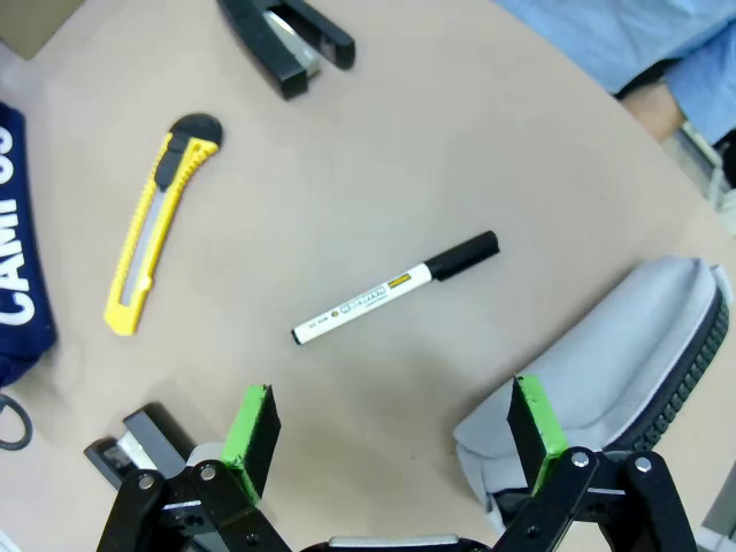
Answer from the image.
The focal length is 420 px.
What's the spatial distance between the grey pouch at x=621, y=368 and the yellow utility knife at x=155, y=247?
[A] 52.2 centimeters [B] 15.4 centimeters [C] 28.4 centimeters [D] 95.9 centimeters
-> [C] 28.4 centimeters
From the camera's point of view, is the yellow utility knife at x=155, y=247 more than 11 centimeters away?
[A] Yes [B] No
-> [A] Yes
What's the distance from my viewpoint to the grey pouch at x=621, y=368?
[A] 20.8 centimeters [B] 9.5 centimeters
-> [A] 20.8 centimeters
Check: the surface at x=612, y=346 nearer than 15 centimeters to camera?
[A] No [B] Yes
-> [A] No
